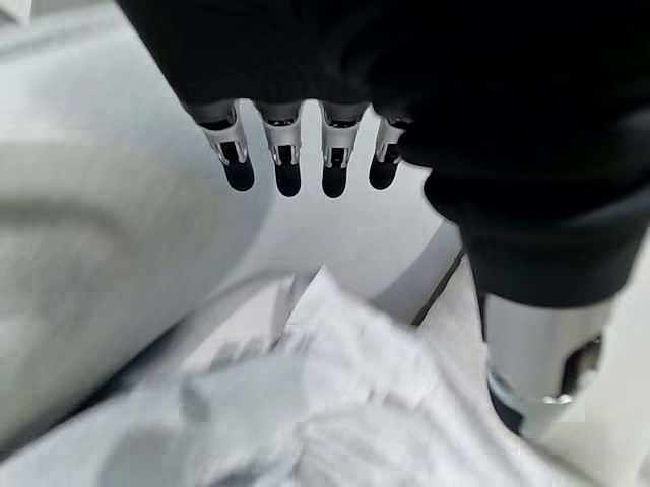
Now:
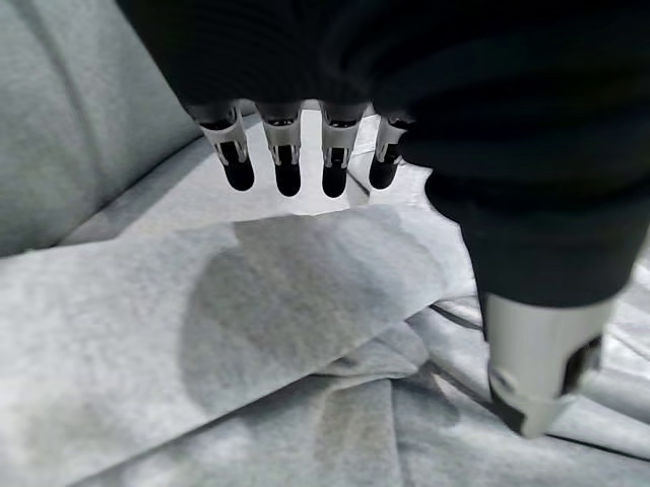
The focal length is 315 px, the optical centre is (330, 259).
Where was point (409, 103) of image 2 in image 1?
on the gripper
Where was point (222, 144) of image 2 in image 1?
on the gripper
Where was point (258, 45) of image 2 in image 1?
on the gripper
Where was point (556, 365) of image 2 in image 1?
on the gripper
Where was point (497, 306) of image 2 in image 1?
on the gripper
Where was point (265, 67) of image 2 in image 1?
on the gripper
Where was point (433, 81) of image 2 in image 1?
on the gripper
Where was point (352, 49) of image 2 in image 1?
on the gripper
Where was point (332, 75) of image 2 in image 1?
on the gripper
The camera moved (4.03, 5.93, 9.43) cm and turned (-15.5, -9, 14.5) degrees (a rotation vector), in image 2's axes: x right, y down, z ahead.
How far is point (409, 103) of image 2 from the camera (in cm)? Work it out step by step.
Match in image 1: it moves with the camera, so can't triangulate
Depth ≈ 6.7 cm
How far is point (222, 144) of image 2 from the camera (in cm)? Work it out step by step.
Match in image 1: it moves with the camera, so can't triangulate
Depth ≈ 13.8 cm
